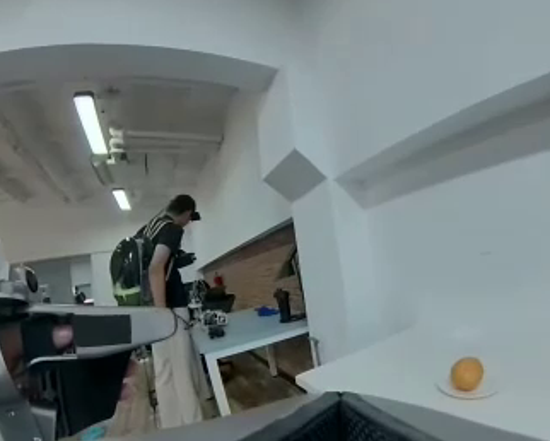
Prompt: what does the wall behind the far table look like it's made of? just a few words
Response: brick, at least partly

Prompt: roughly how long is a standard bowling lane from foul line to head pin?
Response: it's about 60 feet, or a bit over 18 meters.

Prompt: whats closer to the camera the spot at pixel <354, 267> or the spot at pixel <226, 166>
Tell me briefly.
Response: Closer: the spot at pixel <354, 267>

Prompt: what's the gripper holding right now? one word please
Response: nothing

Prompt: Is the spot at pixel <410, 288> more than 51 centimeters from where the picture was taken? (Y/N)
Response: Y

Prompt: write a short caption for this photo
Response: a person with a backpack stands by a table in a white-walled room, with an orange fruit on a plate nearby.

Prompt: whats closer to the camera the spot at pixel <315, 149> or the spot at pixel <299, 382>
Tell me briefly.
Response: Pretty sure it's the spot at pixel <299, 382>.

Prompt: Looking at this photo, what's the depth of the plate at pixel <477, 393>? Tell me briefly.
Response: Roughly 34.8 centimeters.

